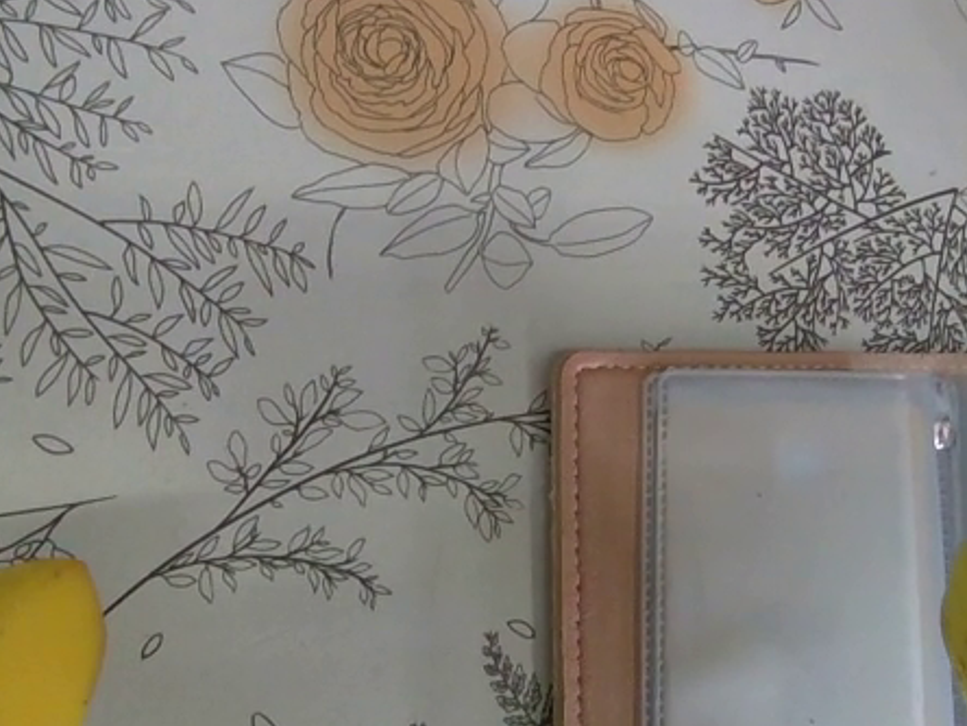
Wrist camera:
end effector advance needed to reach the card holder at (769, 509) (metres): 0.05
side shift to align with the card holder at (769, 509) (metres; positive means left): -0.05
